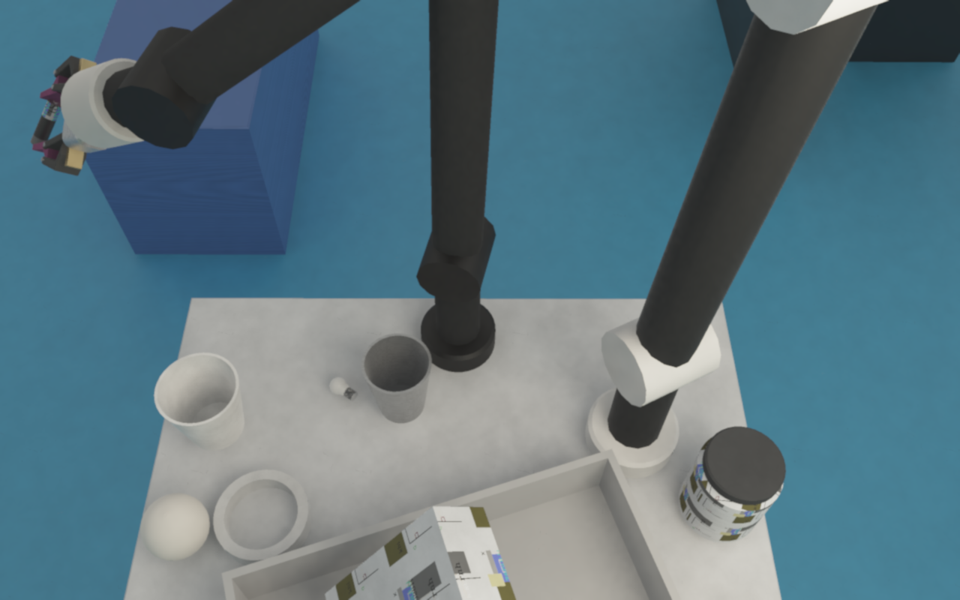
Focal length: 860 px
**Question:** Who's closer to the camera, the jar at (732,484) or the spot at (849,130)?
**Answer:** jar at (732,484)

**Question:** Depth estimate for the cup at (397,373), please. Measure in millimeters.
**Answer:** 988

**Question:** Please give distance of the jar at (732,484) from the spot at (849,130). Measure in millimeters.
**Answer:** 1904

